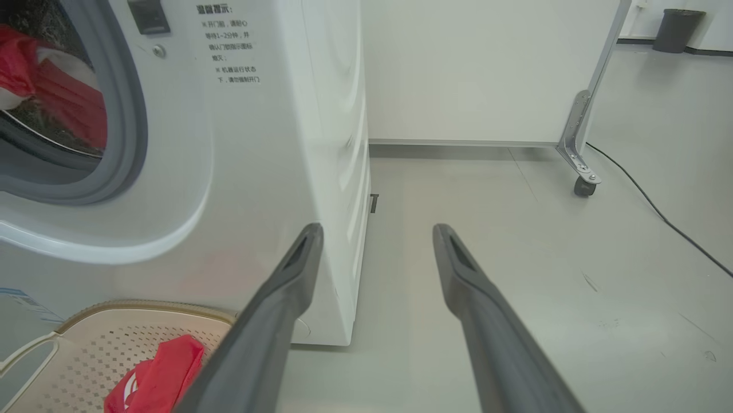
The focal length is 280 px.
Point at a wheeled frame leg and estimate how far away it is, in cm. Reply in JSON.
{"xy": [588, 179], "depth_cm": 67.9}
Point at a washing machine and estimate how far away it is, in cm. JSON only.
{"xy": [158, 214], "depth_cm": 28.4}
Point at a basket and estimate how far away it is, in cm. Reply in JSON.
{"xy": [110, 337], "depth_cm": 37.6}
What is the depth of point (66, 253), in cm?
32.3
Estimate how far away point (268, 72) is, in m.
0.17
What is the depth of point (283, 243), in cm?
27.3
